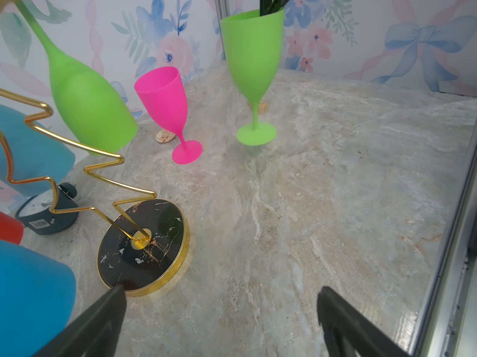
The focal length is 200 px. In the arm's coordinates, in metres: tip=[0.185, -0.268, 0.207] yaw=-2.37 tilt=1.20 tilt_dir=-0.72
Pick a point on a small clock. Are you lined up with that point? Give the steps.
Small clock: pixel (35, 216)
Where the gripper would land if it went straight down: (253, 344)
Error right in the image: about -0.379 m
Error up in the image: about 0.186 m
Image right, in the arm's axes = (cos(yaw), sin(yaw)) = (cos(-2.37), sin(-2.37)) = (-0.717, -0.697)
Image up, in the arm's axes = (-sin(yaw), cos(yaw)) = (0.697, -0.717)
Move = error right * image right + error up * image up = -0.379 * (-0.717, -0.697) + 0.186 * (0.697, -0.717) = (0.401, 0.131) m
Goal = tip + move = (0.185, -0.268) + (0.401, 0.131) = (0.586, -0.137) m
Length of the move = sqrt(0.401^2 + 0.131^2) = 0.422 m
Lined up (within 0.02 m)? 0.422 >= 0.02, so no
